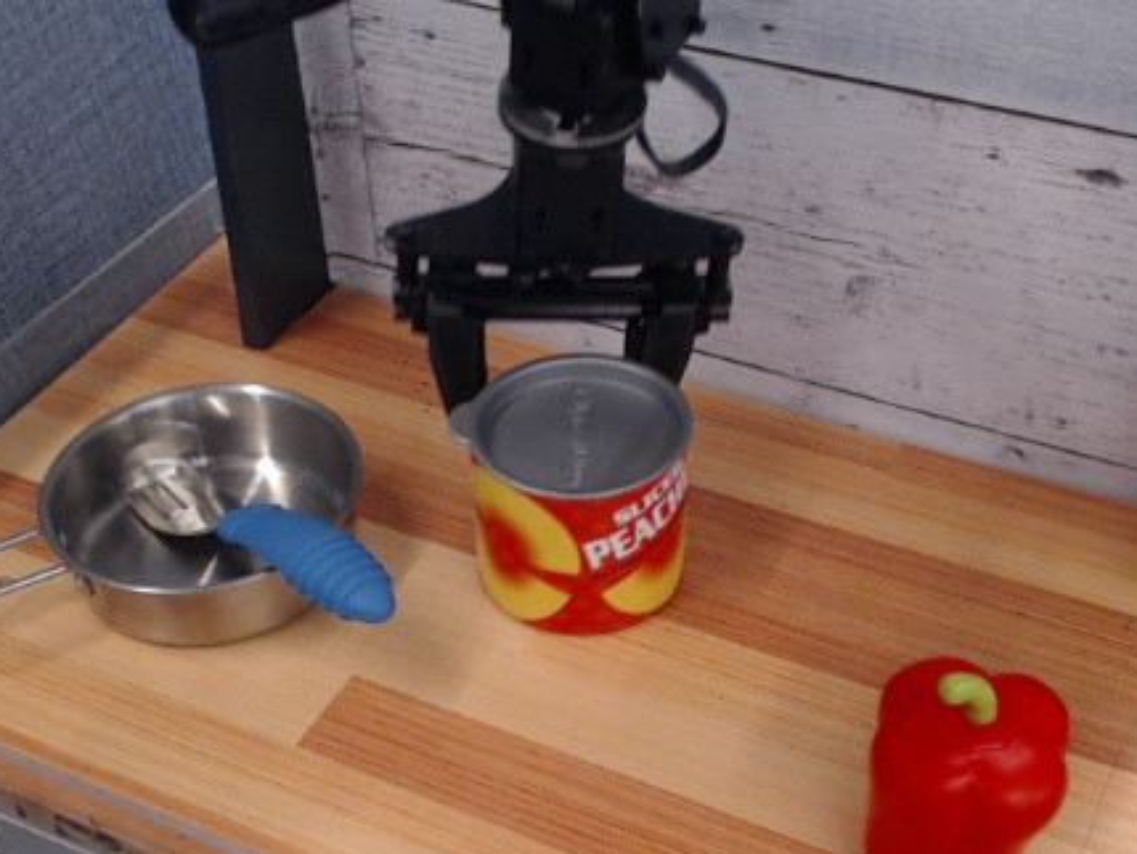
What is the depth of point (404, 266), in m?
0.469
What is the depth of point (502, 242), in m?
0.461
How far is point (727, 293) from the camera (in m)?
0.480
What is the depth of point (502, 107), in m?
0.425
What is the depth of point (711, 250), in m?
0.464
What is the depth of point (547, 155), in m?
0.421
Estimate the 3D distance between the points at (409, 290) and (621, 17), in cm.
10.9
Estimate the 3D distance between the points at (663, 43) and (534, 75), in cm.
3.4
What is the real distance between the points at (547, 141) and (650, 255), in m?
0.056
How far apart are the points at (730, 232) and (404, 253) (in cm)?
9.5
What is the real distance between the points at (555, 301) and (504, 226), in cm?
2.7
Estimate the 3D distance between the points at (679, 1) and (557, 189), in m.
0.058
